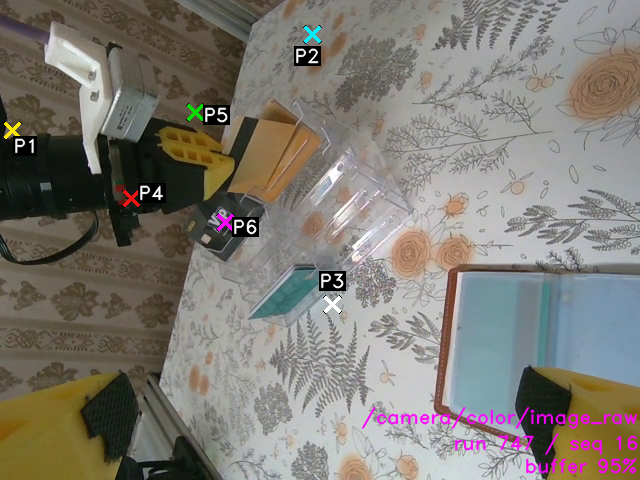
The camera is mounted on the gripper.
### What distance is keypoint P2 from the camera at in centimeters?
55.2 cm

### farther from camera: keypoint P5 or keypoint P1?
keypoint P5

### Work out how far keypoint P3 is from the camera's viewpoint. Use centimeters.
38.9 cm

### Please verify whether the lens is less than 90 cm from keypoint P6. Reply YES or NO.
YES

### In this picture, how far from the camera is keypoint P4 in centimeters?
26.4 cm

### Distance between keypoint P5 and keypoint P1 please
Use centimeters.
29.7 cm

